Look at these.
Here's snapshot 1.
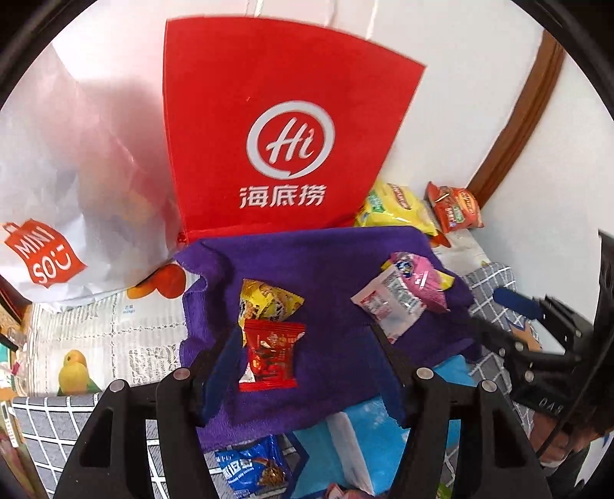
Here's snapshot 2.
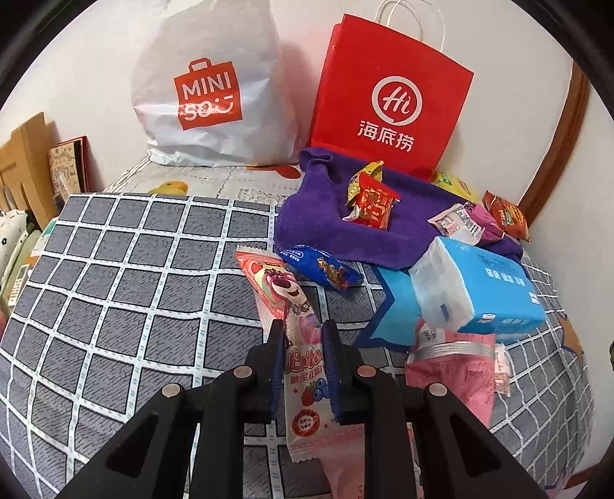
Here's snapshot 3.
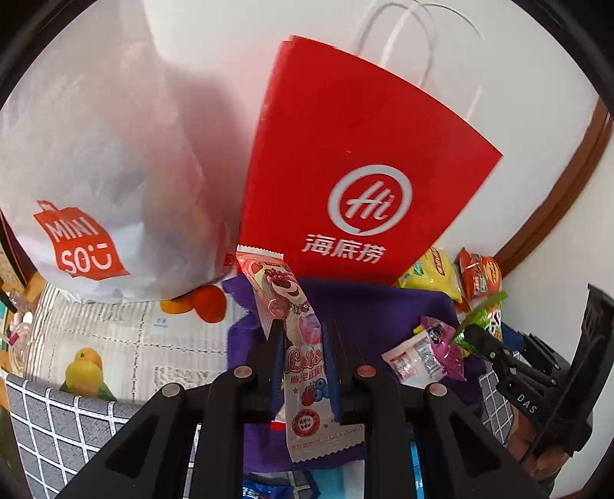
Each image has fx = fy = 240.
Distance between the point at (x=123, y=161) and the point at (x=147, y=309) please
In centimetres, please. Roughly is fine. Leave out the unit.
18
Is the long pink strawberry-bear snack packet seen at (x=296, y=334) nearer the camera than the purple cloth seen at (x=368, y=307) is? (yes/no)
Yes.
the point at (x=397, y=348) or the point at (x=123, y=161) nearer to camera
point at (x=123, y=161)
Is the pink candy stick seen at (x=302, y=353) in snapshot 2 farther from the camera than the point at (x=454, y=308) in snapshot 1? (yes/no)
No.
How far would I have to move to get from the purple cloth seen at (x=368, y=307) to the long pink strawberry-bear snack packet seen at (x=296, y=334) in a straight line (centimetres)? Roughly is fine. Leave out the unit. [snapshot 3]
23
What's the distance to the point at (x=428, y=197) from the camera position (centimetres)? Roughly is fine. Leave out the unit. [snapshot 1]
51
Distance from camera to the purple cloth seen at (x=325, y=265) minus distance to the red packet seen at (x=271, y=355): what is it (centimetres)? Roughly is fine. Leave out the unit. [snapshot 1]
12
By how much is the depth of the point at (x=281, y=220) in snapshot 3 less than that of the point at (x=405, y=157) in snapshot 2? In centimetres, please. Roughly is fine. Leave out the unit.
12
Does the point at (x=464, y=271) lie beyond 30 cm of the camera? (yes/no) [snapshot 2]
No.
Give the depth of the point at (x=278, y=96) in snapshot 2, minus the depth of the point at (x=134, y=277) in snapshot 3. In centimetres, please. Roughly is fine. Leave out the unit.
8
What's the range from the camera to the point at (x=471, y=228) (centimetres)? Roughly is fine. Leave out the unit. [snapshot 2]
27
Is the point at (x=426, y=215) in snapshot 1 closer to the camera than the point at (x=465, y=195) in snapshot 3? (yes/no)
No.
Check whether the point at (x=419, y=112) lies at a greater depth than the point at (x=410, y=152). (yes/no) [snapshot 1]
No.
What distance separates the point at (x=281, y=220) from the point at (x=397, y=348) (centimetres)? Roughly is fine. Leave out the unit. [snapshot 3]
22
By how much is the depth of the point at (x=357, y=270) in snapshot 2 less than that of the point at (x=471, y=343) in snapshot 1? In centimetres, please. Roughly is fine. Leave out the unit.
3
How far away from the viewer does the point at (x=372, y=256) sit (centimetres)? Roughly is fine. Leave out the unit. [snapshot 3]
27
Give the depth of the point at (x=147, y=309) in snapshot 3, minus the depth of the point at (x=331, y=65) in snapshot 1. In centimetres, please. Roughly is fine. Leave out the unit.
9
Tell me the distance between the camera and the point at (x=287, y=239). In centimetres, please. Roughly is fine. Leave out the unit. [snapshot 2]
20
